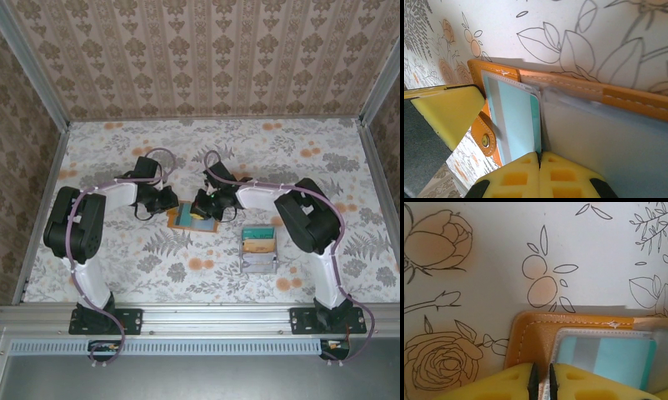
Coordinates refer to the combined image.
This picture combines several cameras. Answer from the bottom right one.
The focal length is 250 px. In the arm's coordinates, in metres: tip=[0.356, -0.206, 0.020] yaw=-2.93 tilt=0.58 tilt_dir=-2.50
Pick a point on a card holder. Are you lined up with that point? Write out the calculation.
Card holder: at (524, 334)
Spot straight below the gripper: (540, 372)
Gap right in the image ≈ -0.006 m
Gap up in the image ≈ 0.017 m
Image right, in the arm's axes = (cos(yaw), sin(yaw)) = (cos(-2.93), sin(-2.93)) = (-0.978, -0.210)
Image up, in the arm's axes = (-sin(yaw), cos(yaw)) = (0.210, -0.978)
Move = gap right × image right + gap up × image up = -0.006 × (-0.978, -0.210) + 0.017 × (0.210, -0.978) = (0.009, -0.015) m
New position = tip + move = (0.356, -0.206) + (0.009, -0.015) = (0.365, -0.221) m
Length of the move = √(0.009² + (-0.015)²) = 0.017 m
Lined up (within 0.02 m)? 0.017 < 0.02, so yes
